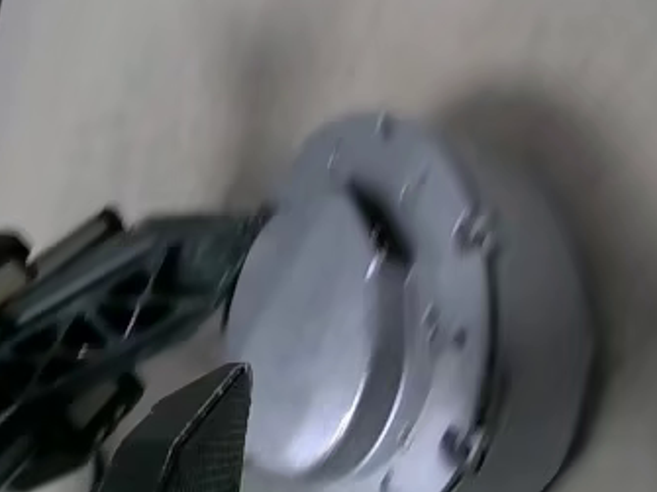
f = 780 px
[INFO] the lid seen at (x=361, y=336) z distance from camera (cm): 12.2
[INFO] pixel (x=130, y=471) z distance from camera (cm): 7.6
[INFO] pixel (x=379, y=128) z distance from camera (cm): 13.9
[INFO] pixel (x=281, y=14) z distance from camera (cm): 24.5
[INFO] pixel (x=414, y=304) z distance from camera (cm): 12.2
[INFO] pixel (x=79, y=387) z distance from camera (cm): 18.8
